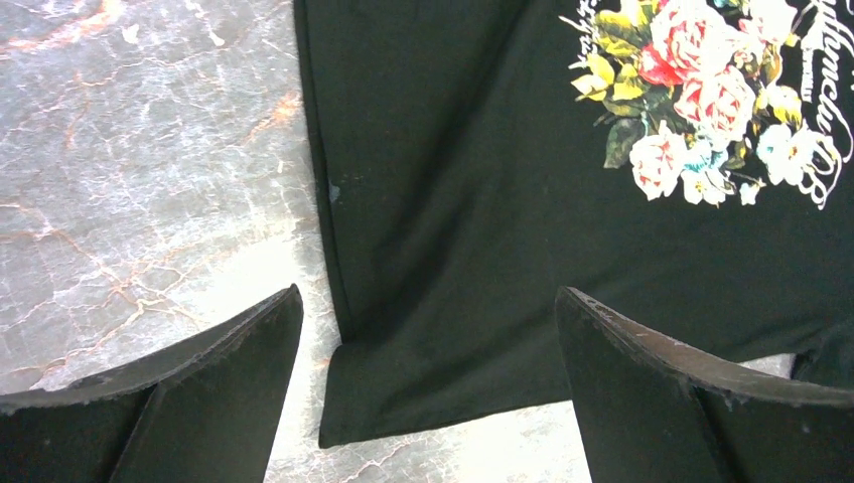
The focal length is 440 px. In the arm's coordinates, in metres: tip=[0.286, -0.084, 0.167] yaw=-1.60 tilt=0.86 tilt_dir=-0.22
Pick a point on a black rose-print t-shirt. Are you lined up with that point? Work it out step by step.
Black rose-print t-shirt: at (591, 145)
Going straight down, the gripper lands at: (381, 261)
Gap right in the picture ≈ 0.160 m
Gap up in the picture ≈ 0.084 m
Picture right, in the arm's axes = (cos(yaw), sin(yaw)) = (cos(-1.60), sin(-1.60)) = (-0.029, -1.000)
Picture up, in the arm's axes = (-sin(yaw), cos(yaw)) = (1.000, -0.029)
Move = gap right × picture right + gap up × picture up = 0.160 × (-0.029, -1.000) + 0.084 × (1.000, -0.029) = (0.079, -0.162) m
Target = tip + move = (0.286, -0.084) + (0.079, -0.162) = (0.365, -0.246) m
Distance to move = √(0.079² + (-0.162)²) = 0.180 m
Lined up (within 0.02 m)? 0.180 ≥ 0.02, so no
